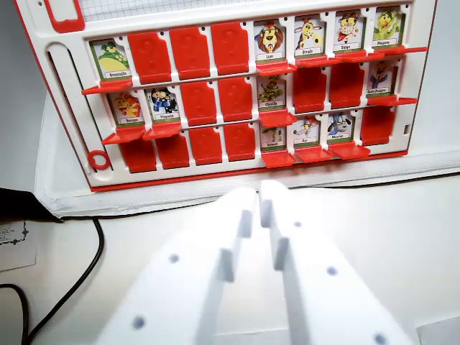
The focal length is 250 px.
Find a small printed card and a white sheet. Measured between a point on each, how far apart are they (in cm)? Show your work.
Small printed card: pixel (15, 245), depth: about 25.2 cm
White sheet: pixel (54, 183), depth: about 26.3 cm
Difference in the image plane: about 7.1 cm
Depth difference = 26.3 - 25.2 = 1.1 cm
Total distance = sqrt(difference in the image plane^2 + depth difference^2) = sqrt(7.1^2 + 1.1^2) = 7.2 cm
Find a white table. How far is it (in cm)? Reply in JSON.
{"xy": [402, 236], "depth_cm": 24.1}
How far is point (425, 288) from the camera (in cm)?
22.3
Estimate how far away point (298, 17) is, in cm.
19.6
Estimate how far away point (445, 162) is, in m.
0.26
